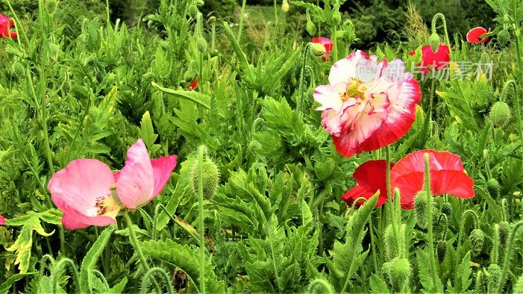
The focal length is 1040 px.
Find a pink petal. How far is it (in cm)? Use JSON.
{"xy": [136, 177], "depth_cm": 56.6}
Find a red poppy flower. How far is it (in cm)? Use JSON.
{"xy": [439, 176], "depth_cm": 64.8}
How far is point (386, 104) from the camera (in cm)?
64.0
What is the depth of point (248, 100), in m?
0.85
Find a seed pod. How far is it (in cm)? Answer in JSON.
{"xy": [207, 177], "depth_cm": 58.0}
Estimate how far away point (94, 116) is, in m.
0.87
